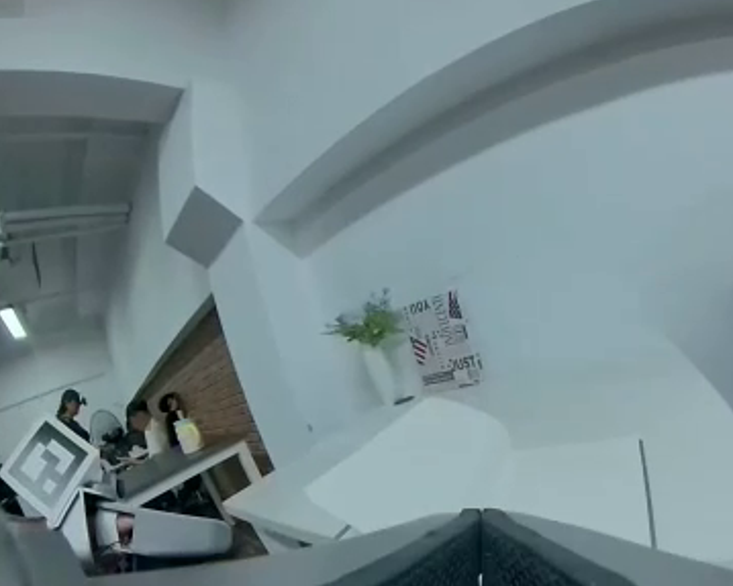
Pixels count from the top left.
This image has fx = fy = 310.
What's the depth of pixel (x=348, y=168) in this frame (meters)? No need to be exact. Return JSON.
=> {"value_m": 0.98}
How much distance separates the camera from pixel (x=709, y=299) (meters)? No need to be exact. Return JSON.
=> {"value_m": 0.38}
Which of pixel (x=589, y=444) and pixel (x=509, y=127) is at the front, depth-wise? Return JSON.
=> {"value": "pixel (x=589, y=444)"}
What is the distance between the camera and pixel (x=638, y=119) (meters)? No need to be exact. Return JSON.
=> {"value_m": 0.48}
the depth at pixel (x=425, y=386) (meters)? No need to be exact. Return JSON.
=> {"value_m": 0.82}
Does the gap between the lens and pixel (x=407, y=331) exceed 2 m? Return JSON.
=> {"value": false}
distance from pixel (x=425, y=386) to pixel (x=407, y=331) (meters)? No need to be exact. Return JSON.
=> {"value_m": 0.16}
